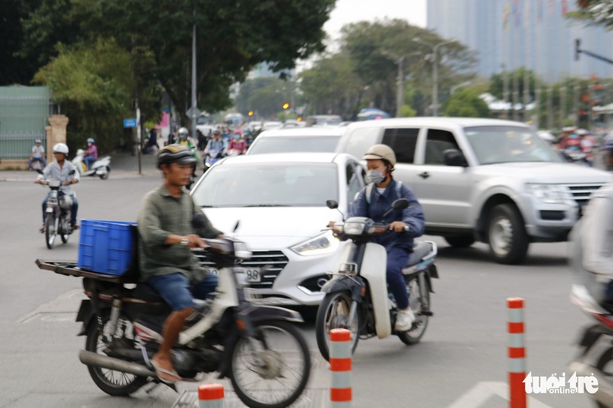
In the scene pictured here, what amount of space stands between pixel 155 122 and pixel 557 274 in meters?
52.6

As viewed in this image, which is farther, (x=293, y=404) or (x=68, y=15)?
(x=68, y=15)

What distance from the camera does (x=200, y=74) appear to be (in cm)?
5384

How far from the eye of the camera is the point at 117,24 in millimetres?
49375

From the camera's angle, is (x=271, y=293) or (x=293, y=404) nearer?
(x=293, y=404)

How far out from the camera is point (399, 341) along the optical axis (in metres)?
8.49

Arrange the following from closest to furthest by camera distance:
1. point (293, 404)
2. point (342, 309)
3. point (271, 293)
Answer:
point (293, 404)
point (342, 309)
point (271, 293)

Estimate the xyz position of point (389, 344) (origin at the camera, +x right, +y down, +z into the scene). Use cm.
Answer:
(68, 115, 834)

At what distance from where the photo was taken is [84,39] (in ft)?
175

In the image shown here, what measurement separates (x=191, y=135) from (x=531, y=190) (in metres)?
41.4

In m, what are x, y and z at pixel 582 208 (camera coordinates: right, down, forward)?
(3.51, 0.06, 12.99)

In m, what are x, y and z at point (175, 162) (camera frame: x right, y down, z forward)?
(-0.81, -0.26, 6.27)

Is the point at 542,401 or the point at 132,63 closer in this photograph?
the point at 542,401

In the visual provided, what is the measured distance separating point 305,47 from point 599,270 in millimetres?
44066

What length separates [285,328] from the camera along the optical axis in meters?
5.93

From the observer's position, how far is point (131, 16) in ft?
159

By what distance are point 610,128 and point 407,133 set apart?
35.9 m

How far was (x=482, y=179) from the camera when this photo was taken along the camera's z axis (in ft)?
44.9

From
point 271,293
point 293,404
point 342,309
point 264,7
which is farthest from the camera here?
point 264,7

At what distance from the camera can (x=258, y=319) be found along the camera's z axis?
5.99m

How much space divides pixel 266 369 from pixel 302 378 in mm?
216

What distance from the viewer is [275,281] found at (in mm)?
8828

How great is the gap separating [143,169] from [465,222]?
3236 cm
